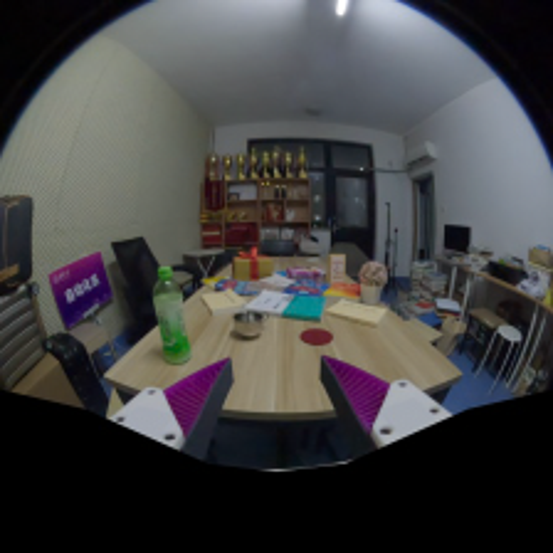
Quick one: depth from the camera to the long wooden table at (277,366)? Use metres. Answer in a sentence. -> Relative to the camera, the long wooden table at (277,366) sits at a depth of 0.439 m.
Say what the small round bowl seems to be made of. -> The bowl appears to be made of shiny metal.
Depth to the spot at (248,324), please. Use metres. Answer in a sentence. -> Looking through the camera, the spot at (248,324) is about 0.531 m away.
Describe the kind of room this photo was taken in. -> It looks like a cluttered office or workroom with shelves, desks and chairs.
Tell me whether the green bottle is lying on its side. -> No, it isn't.
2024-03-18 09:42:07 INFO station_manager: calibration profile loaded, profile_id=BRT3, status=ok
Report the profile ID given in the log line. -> The profile ID is BRT3.
